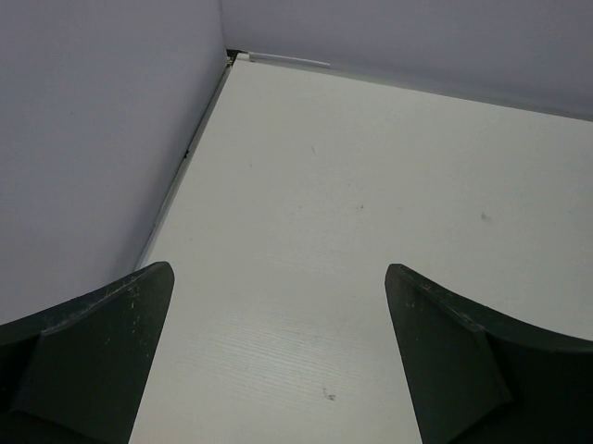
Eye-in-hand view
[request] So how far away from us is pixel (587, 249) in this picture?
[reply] 528 millimetres
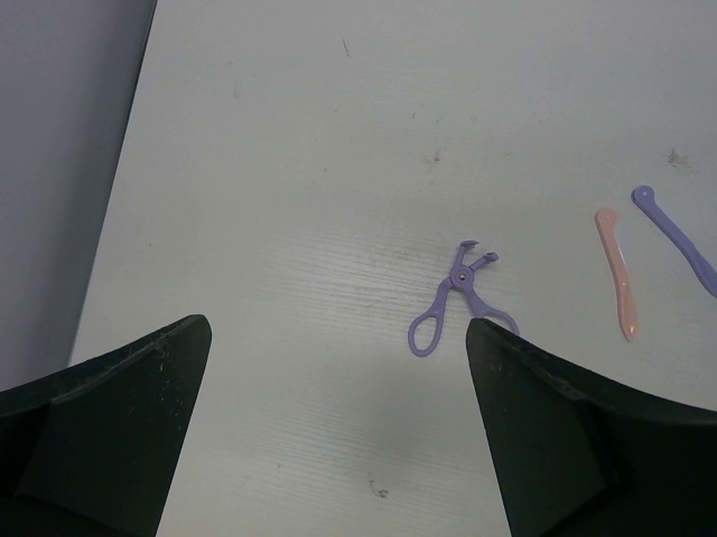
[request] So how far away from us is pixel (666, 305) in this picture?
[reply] 334 millimetres
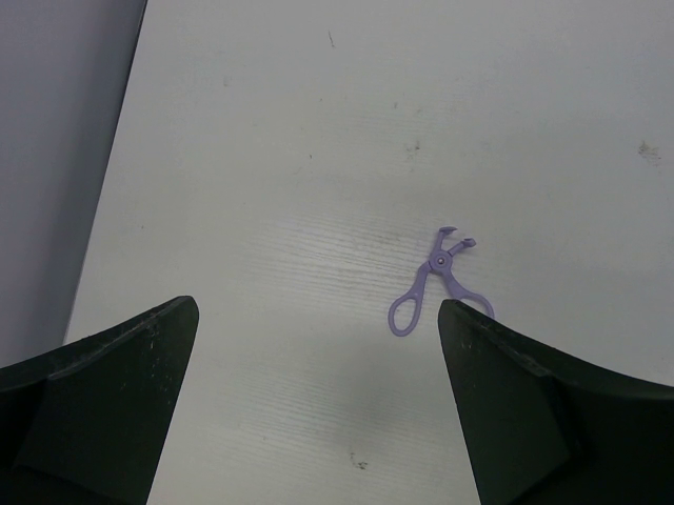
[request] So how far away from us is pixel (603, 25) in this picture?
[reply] 359 millimetres
